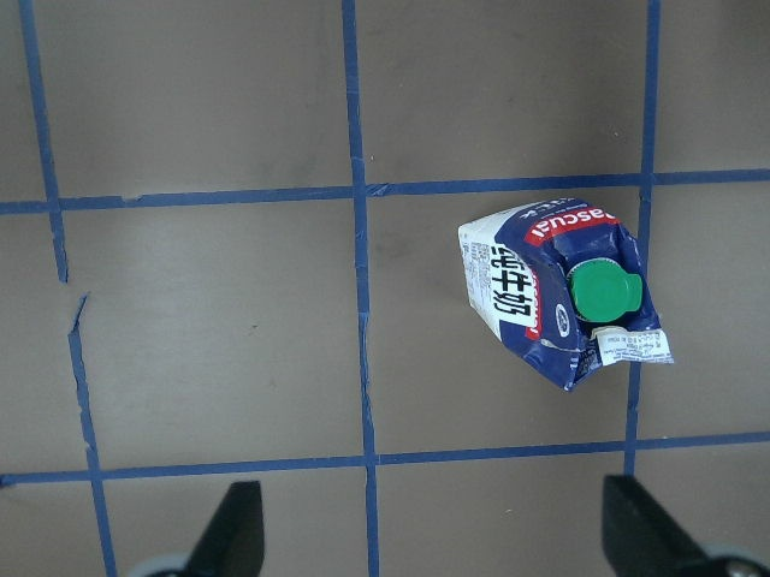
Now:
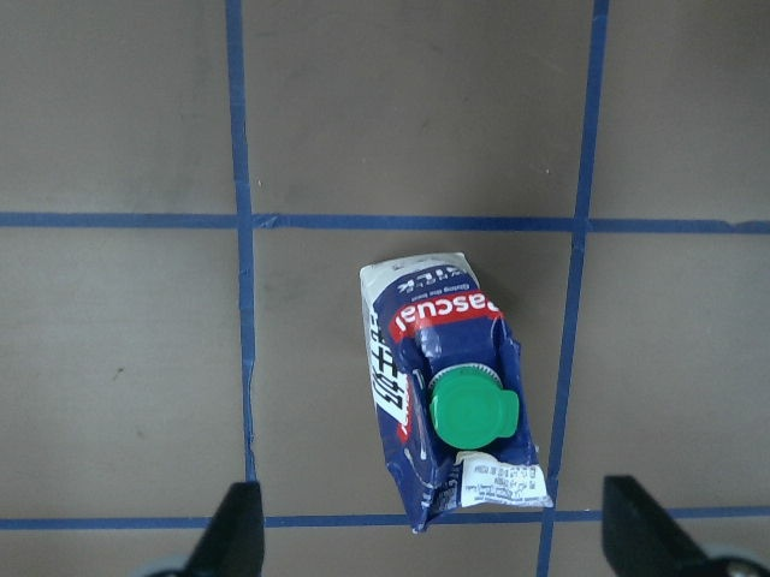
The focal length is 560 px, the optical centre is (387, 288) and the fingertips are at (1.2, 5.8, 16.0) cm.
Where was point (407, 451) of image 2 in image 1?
[543, 340]
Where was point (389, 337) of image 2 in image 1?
[525, 248]
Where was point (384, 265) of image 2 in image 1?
[483, 218]
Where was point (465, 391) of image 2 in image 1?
[599, 276]
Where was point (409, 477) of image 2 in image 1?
[550, 357]
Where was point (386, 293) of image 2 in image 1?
[509, 223]
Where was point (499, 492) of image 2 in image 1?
[632, 352]
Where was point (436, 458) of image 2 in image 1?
[580, 329]
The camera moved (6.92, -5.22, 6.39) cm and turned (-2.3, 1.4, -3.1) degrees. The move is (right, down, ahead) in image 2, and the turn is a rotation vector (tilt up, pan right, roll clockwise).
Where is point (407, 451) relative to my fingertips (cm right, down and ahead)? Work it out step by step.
Match in image 1: (543, 340)
Lens distortion: small
With the camera's turn undone = (543, 340) rotated by (2.3, -1.4, 3.1) degrees = (525, 325)
Disparity in y = 325 - 451 = -126 px
Pixels from centre = 325 - 288 = 37 px
Depth = (focal length × move down - pixels from centre × move ahead) / disparity = (560 × (-5.22) - 37 × 6.39) / (-126) = (-2923.2 - 236.43) / (-126) = -3159.63 / (-126) = 25.1 cm
Right of the camera = (x - centre x) × depth / focal length = (407 - 387) × 25.1 / 560 = 0.9 cm
Down from the camera = (y - centre y) × depth / focal length = (451 - 288) × 25.1 / 560 = 7.3 cm
From the fingertips = (right, down, depth) - fingertips = (0.9, 7.3, 25.1) - (1.2, 5.8, 16.0) = (-0.3, 1.5, 9.1) cm
Between the fingers? no
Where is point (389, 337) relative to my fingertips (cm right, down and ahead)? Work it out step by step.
Match in image 1: (525, 248)
Lens distortion: small
With the camera's turn undone = (525, 248) rotated by (2.3, -1.4, 3.1) degrees = (514, 233)
Disparity in x = 514 - 389 = 125 px
Pixels from centre = 514 - 387 = 127 px
Depth = (focal length × move right - pixels from centre × move ahead) / disparity = (560 × 6.92 - 127 × 6.39) / 125 = (3875.2 - 811.53) / 125 = 3063.67 / 125 = 24.5 cm
Right of the camera = (x - centre x) × depth / focal length = (389 - 387) × 24.5 / 560 = 0.1 cm
Down from the camera = (y - centre y) × depth / focal length = (337 - 288) × 24.5 / 560 = 2.1 cm
From the fingertips = (right, down, depth) - fingertips = (0.1, 2.1, 24.5) - (1.2, 5.8, 16.0) = (-1.1, -3.7, 8.5) cm
Between the fingers? no
